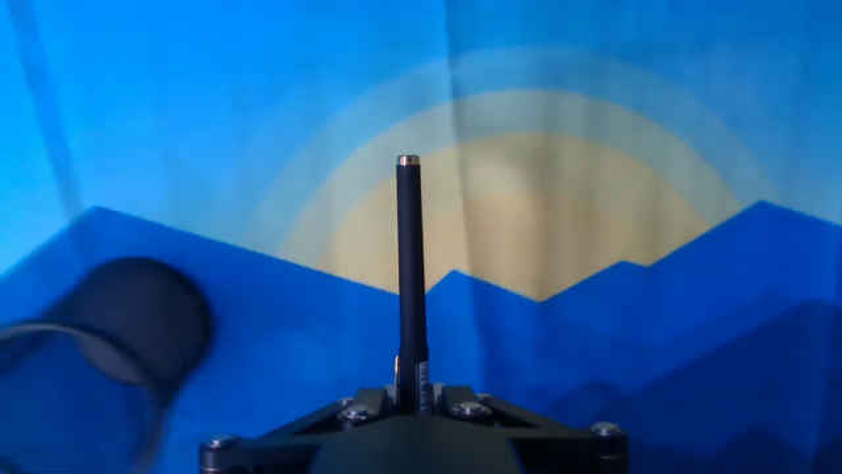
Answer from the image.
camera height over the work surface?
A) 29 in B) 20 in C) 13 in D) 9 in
C)
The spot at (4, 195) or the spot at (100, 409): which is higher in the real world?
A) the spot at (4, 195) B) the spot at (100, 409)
B)
